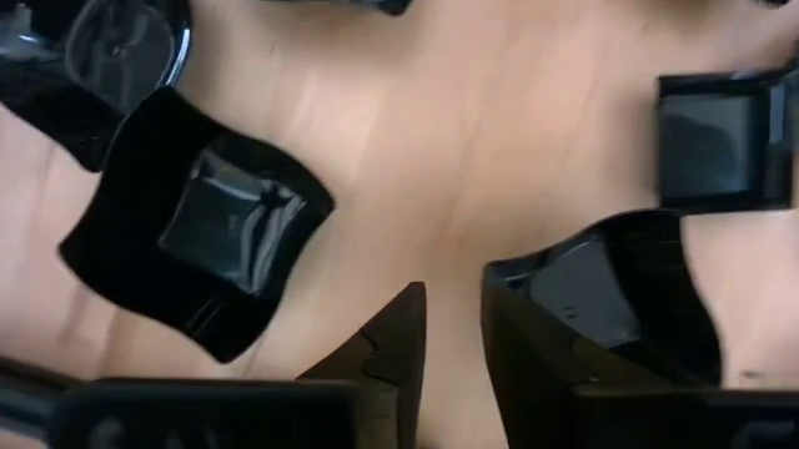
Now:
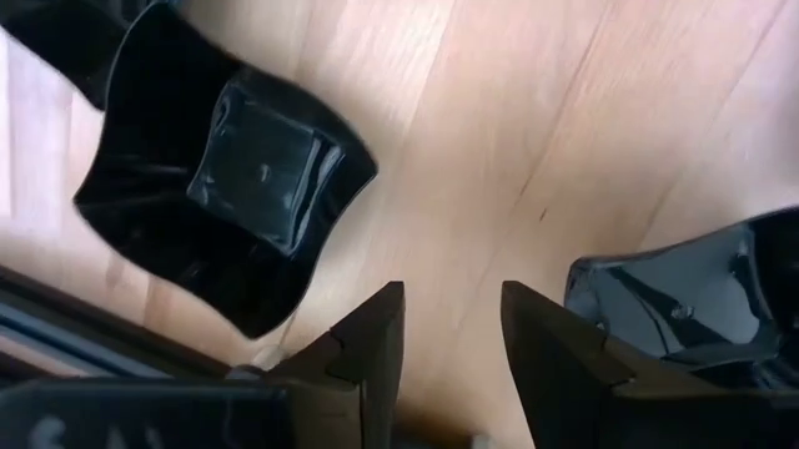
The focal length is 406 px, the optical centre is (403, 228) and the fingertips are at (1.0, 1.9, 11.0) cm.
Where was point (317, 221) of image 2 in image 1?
[281, 260]
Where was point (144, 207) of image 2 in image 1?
[125, 251]
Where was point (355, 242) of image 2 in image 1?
[312, 279]
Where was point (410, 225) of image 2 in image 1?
[356, 259]
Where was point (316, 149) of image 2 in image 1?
[282, 196]
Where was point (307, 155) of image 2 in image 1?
[271, 204]
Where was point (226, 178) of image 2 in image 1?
[196, 228]
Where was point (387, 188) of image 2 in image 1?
[337, 230]
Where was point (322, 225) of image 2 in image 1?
[285, 263]
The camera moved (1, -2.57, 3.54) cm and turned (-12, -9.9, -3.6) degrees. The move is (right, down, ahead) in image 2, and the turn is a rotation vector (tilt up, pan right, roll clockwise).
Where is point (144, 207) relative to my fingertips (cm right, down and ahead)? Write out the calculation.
In image 1: (125, 251)
Lens distortion: small
With the camera's turn undone = (125, 251) rotated by (12, 9.9, 3.6) degrees = (217, 153)
Parallax in x = 217 - 144 = 73 px
Pixels from centre = 217 - 403 = -186 px
Depth = (focal length × move right - pixels from centre × move ahead) / parallax = (406 × 1 - (-186) × 3.54) / 73 = (406 - (-658.44)) / 73 = 1064.44 / 73 = 14.6 cm
Right of the camera ≈ -9.5 cm
Down from the camera ≈ -0.8 cm
From the fingertips = (right, down, depth) - fingertips = (-9.5, -0.8, 14.6) - (1.0, 1.9, 11.0) = (-10.5, -2.7, 3.6) cm
Between the fingers? no
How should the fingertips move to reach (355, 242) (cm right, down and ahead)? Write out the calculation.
In image 1: (312, 279)
Lens distortion: small
With the camera's turn undone = (312, 279) rotated by (12, 9.9, 3.6) degrees = (384, 190)
Parallax in y = 190 - 242 = -52 px
Pixels from centre = 190 - 228 = -38 px
Depth = (focal length × move down - pixels from centre × move ahead) / parallax = (406 × (-2.57) - (-38) × 3.54) / (-52) = (-1043.42 - (-134.52)) / (-52) = -908.9 / (-52) = 17.5 cm
Right of the camera = (x - centre x) × depth / focal length = (355 - 403) × 17.5 / 406 = -2.1 cm
Down from the camera = (y - centre y) × depth / focal length = (242 - 228) × 17.5 / 406 = 0.6 cm
From the fingertips = (right, down, depth) - fingertips = (-2.1, 0.6, 17.5) - (1.0, 1.9, 11.0) = (-3.1, -1.3, 6.5) cm
Between the fingers? no
